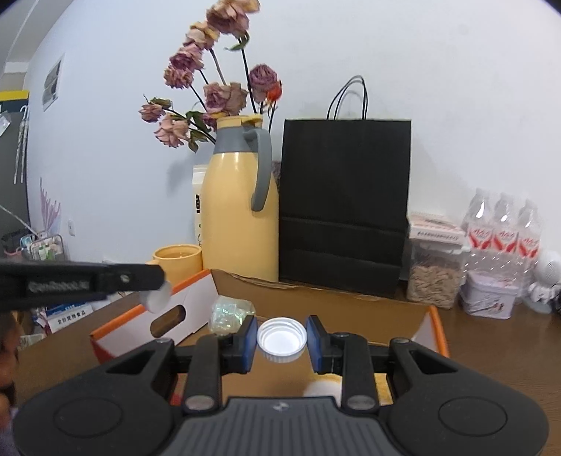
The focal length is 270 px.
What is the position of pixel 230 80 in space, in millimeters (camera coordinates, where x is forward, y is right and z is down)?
(675, -138, -411)

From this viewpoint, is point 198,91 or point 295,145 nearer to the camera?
point 295,145

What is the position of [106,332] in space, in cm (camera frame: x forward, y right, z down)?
(23.2, -18.5, 10.5)

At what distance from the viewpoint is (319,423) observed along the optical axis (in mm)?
46

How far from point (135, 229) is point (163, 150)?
344 mm

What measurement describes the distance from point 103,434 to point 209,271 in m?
0.38

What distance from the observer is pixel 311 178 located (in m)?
0.53

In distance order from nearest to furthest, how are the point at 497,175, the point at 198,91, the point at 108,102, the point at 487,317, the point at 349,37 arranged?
1. the point at 487,317
2. the point at 497,175
3. the point at 349,37
4. the point at 198,91
5. the point at 108,102

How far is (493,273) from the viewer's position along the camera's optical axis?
428 millimetres

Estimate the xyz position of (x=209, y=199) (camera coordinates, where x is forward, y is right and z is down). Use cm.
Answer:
(44.5, -11.8, -4.9)

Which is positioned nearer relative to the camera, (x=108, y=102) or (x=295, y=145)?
(x=295, y=145)

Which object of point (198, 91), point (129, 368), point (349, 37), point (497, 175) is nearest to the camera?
point (129, 368)

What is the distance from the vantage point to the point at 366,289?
0.50 metres

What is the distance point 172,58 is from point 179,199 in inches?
19.07

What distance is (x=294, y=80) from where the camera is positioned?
60.4 centimetres

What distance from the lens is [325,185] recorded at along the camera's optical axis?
20.30 inches

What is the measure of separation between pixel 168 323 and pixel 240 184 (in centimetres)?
23.3

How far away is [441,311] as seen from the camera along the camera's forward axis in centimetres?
41.6

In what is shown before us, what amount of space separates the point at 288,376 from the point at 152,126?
880 millimetres

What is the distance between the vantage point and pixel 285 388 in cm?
26.0

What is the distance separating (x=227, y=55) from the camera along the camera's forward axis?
2.172 feet

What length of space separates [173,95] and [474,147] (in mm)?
849

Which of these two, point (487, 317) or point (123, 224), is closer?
point (487, 317)
